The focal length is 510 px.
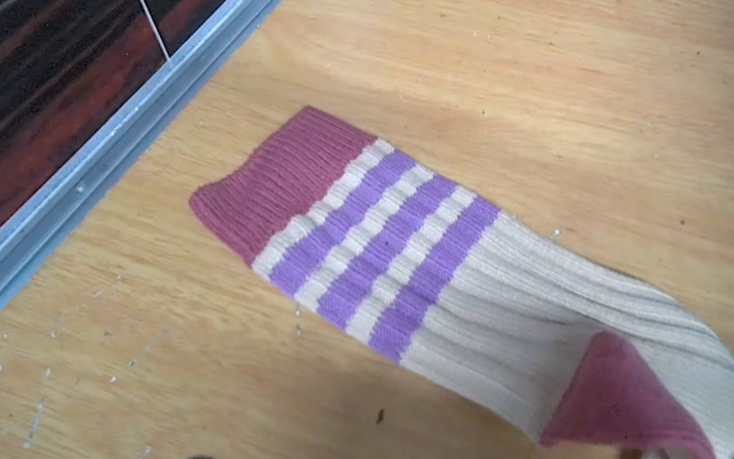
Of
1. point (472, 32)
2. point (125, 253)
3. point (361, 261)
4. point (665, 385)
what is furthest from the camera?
point (472, 32)

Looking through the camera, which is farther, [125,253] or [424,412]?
[125,253]

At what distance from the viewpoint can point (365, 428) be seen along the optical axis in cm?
17.2

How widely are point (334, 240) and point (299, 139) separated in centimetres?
5.7

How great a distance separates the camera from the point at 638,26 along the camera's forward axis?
270mm

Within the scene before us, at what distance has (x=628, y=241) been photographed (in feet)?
0.638

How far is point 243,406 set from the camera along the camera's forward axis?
0.597 feet

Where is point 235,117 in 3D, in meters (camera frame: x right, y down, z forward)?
(-0.062, -0.052, 0.262)

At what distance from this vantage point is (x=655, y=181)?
0.209 meters

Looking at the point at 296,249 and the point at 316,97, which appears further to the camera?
the point at 316,97

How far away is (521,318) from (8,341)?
0.184 meters

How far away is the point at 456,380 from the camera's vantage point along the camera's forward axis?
17.3cm

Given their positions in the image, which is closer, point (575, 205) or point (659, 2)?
point (575, 205)

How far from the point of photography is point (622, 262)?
0.624 ft

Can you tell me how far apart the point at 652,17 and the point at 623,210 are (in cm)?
14.4

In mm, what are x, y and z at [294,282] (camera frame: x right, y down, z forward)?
(-25, 18, 201)

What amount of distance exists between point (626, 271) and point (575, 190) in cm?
4.0

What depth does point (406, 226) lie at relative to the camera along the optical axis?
0.208 meters

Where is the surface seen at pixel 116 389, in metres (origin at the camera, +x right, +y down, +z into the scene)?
(-0.081, 0.049, 0.193)

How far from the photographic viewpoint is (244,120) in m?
0.260

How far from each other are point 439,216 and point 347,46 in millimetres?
124

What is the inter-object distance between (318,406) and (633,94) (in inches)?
7.93

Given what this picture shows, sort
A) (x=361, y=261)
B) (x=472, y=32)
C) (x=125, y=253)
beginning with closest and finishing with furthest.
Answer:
(x=361, y=261), (x=125, y=253), (x=472, y=32)
